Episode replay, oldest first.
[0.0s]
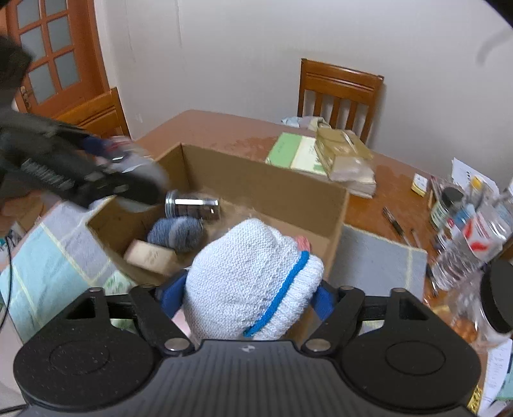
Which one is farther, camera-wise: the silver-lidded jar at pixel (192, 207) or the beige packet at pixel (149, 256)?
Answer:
The silver-lidded jar.
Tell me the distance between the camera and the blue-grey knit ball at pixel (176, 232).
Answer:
33.8 cm.
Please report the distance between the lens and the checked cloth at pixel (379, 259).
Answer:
34.3 cm.
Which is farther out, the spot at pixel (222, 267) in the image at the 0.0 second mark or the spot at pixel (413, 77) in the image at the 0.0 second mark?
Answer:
The spot at pixel (413, 77) in the image at the 0.0 second mark.
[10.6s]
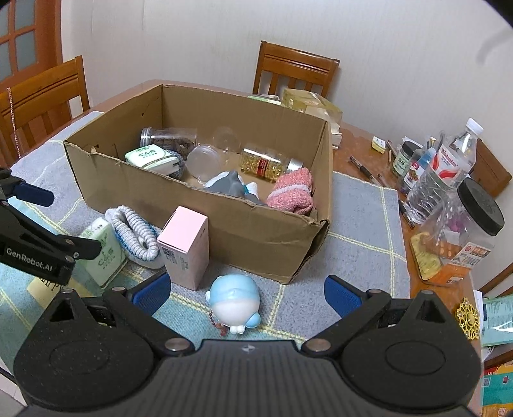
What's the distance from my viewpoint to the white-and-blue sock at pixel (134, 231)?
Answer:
21.1 cm.
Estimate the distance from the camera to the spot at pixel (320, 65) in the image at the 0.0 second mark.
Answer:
88.3 cm.
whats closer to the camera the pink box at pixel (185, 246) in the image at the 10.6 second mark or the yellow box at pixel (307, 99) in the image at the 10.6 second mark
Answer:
The pink box.
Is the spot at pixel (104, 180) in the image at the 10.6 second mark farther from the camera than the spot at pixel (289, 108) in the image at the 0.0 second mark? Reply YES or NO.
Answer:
NO.
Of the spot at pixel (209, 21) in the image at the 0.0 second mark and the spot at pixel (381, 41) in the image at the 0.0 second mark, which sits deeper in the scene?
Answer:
The spot at pixel (209, 21) in the image at the 0.0 second mark.
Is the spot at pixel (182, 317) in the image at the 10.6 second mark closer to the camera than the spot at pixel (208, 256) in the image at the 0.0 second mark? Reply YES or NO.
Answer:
NO.
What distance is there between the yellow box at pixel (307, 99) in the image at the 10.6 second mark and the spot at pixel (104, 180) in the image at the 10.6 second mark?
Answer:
41.9 cm.
